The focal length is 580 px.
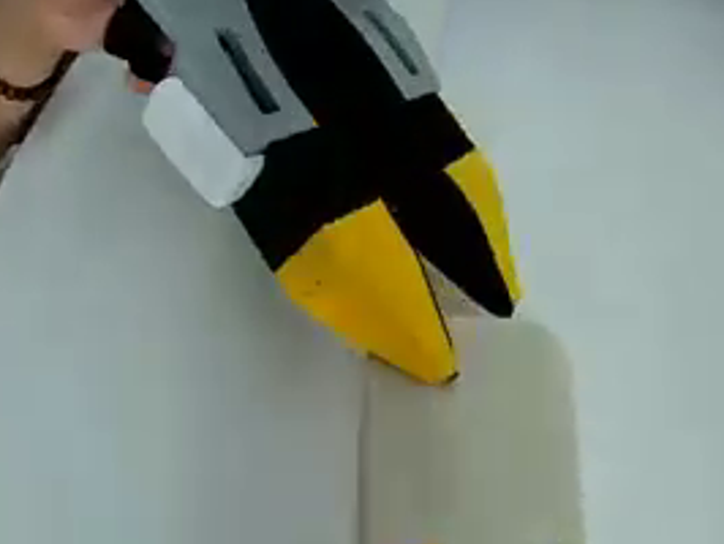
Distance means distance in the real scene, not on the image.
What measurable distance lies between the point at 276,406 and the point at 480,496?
0.072 meters

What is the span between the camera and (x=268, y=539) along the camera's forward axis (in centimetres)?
15.7

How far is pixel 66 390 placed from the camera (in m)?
0.181

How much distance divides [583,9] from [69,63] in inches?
10.88

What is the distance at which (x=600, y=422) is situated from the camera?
0.169m

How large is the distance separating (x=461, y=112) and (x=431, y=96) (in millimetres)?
72

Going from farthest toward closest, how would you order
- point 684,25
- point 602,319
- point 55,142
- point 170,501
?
point 684,25
point 55,142
point 602,319
point 170,501

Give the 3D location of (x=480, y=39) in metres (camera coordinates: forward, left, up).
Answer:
(0.259, -0.053, 0.113)

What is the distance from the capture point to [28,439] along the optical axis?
17.3cm

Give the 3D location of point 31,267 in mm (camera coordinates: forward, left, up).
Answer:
(205, 135, 3)

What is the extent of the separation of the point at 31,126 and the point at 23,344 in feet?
0.375

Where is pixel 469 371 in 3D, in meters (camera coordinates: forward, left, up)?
(0.152, -0.029, -0.027)

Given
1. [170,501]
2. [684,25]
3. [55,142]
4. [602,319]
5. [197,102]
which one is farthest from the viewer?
[684,25]

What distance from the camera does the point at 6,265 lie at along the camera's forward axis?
0.677ft

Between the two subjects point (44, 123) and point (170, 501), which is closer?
point (170, 501)

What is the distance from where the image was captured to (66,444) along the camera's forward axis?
17.2cm

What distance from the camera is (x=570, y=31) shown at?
10.37 inches

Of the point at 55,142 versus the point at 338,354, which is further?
the point at 55,142

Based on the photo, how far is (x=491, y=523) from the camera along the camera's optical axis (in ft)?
0.424

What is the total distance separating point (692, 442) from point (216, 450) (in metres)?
0.156

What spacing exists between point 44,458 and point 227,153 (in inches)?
5.04

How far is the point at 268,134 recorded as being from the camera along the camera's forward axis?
0.413ft
